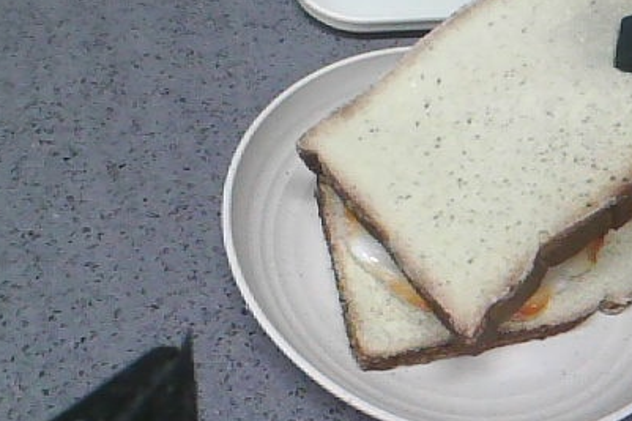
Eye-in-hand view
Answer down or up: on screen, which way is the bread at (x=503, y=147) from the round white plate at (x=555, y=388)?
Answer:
up
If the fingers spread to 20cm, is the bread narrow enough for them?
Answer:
yes
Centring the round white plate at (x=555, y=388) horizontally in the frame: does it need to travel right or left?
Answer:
left
